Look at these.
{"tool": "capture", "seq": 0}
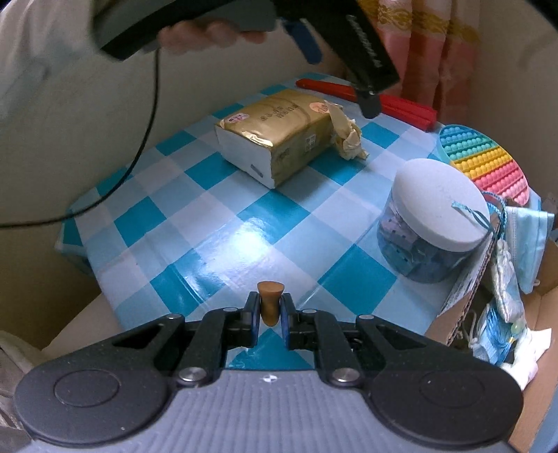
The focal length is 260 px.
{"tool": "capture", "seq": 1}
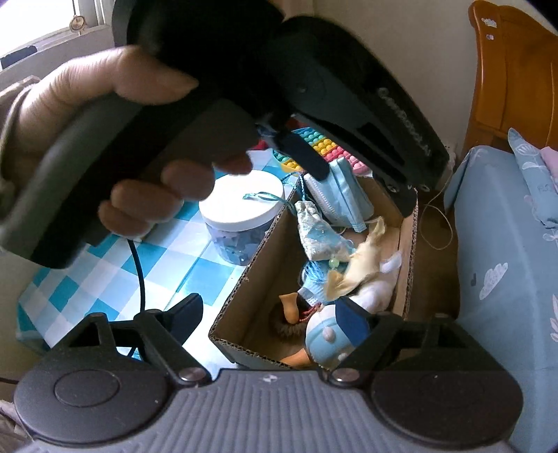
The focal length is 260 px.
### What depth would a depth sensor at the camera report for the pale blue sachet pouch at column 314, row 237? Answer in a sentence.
Judging by eye, the pale blue sachet pouch at column 314, row 237 is 24.2 centimetres from the camera.

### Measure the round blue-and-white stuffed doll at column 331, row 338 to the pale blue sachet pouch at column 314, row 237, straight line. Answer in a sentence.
The round blue-and-white stuffed doll at column 331, row 338 and the pale blue sachet pouch at column 314, row 237 are 10.2 centimetres apart.

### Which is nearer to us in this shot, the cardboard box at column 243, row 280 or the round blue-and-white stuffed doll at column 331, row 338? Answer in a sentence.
Of the cardboard box at column 243, row 280 and the round blue-and-white stuffed doll at column 331, row 338, nearest the camera position is the round blue-and-white stuffed doll.

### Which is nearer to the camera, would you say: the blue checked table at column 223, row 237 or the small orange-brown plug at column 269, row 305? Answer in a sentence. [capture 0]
In the depth comparison of the blue checked table at column 223, row 237 and the small orange-brown plug at column 269, row 305, the closer one is the small orange-brown plug.

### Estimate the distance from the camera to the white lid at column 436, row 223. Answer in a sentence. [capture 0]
The z-distance from the camera to the white lid at column 436, row 223 is 17.0 centimetres.

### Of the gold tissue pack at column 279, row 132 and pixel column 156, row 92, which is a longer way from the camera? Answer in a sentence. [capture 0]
Of the gold tissue pack at column 279, row 132 and pixel column 156, row 92, the more remote from the camera is pixel column 156, row 92.

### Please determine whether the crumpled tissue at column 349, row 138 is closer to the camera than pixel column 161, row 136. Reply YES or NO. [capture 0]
YES

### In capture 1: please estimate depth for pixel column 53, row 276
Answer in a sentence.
Pixel column 53, row 276 is at a depth of 33.6 centimetres.

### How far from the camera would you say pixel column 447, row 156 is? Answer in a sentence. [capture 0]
Along the camera's viewing axis, pixel column 447, row 156 is 30.6 centimetres out.

